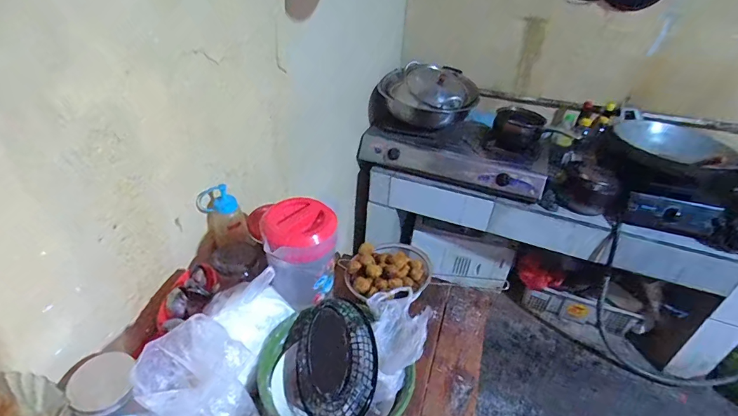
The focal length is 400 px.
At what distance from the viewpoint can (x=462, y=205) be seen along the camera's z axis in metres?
1.557

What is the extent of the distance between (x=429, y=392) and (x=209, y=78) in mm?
705

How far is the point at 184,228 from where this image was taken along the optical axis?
2.515ft

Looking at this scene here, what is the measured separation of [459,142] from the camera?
1599 mm

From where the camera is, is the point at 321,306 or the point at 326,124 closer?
the point at 321,306

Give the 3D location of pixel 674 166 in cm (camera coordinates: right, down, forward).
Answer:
(108.9, -14.8, 141.5)

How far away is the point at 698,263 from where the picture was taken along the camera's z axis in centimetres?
142.9

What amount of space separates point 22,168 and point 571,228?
1546 mm

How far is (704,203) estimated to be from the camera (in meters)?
1.411

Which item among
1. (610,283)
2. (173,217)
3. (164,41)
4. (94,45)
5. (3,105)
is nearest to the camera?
(3,105)

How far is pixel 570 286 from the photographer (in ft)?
5.789

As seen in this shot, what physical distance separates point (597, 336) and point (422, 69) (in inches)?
55.25

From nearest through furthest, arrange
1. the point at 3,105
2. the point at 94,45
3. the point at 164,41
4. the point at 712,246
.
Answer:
the point at 3,105 → the point at 94,45 → the point at 164,41 → the point at 712,246

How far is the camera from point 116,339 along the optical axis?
0.685 m

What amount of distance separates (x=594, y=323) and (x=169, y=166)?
1828 millimetres

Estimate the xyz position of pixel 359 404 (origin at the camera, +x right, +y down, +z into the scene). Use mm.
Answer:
(-14, 282, 573)

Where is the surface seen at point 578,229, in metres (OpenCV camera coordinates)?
(0.779, 0.079, 1.476)

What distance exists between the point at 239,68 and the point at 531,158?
117.4 cm

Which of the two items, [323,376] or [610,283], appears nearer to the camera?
[323,376]

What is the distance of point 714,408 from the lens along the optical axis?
1.557 metres

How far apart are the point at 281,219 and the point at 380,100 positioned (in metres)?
1.107

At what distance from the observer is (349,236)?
176.8cm
